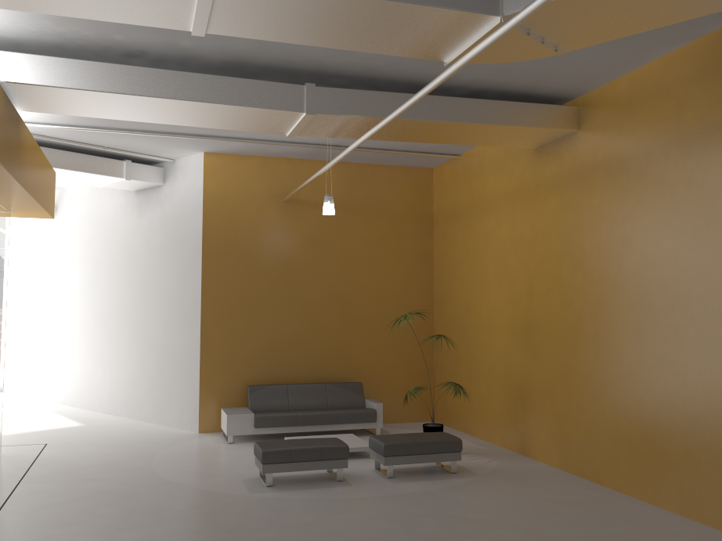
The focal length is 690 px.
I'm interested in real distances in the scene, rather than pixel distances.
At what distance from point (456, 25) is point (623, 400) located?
4.44 metres

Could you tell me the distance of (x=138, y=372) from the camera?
1232 centimetres

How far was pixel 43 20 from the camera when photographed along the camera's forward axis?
6.13 m

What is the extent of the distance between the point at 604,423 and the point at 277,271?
5.81m

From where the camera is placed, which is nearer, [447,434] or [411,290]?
[447,434]

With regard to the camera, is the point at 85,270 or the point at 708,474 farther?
the point at 85,270

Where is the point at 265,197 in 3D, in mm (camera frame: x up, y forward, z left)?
(1210, 11522, 1594)

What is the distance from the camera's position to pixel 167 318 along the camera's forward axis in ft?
38.6

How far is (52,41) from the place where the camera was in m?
6.62

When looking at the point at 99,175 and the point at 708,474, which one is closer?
the point at 708,474

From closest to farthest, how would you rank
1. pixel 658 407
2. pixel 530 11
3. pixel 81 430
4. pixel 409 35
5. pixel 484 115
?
pixel 530 11 → pixel 409 35 → pixel 658 407 → pixel 484 115 → pixel 81 430

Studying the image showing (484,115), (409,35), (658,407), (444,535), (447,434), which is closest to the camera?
(409,35)

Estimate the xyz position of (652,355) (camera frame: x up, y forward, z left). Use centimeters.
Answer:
(-86, 703, -295)

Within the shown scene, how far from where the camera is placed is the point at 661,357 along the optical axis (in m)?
6.91

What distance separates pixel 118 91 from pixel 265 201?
193 inches

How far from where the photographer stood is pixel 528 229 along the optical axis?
368 inches

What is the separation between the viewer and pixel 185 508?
22.5 ft

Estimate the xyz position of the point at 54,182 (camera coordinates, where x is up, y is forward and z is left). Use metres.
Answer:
(1.29, 10.20, 4.51)

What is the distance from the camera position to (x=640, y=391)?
23.6 ft

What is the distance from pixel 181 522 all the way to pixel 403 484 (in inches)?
101

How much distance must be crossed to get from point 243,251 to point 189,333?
5.22ft

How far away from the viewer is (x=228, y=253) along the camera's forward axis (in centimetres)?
1129

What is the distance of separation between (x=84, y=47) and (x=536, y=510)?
6.31 m
